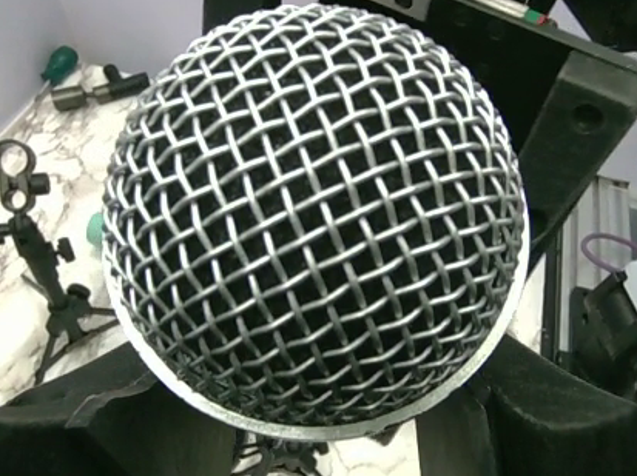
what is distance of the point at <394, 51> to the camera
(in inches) about 3.1 in
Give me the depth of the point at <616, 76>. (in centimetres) about 14.0 cm
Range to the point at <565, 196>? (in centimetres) about 15.7 cm
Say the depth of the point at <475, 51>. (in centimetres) about 16.0 cm
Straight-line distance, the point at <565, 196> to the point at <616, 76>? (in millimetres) about 34 mm
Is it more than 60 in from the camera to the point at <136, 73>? nope
